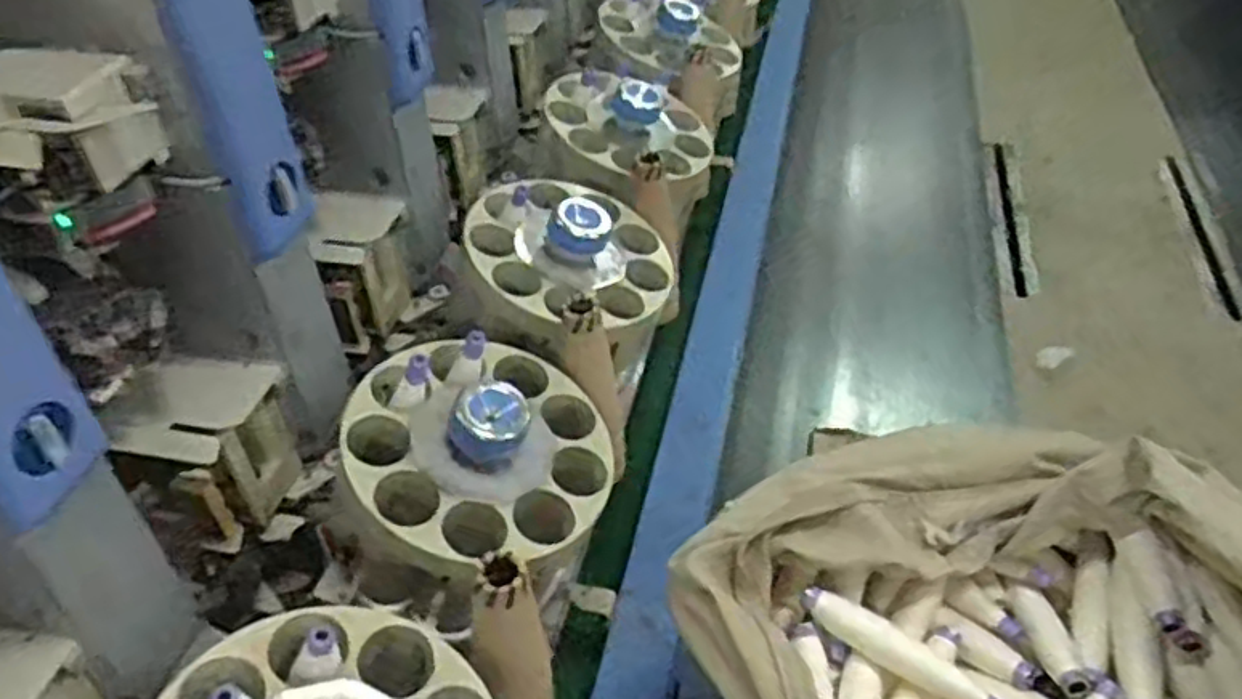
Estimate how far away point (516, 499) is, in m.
0.794
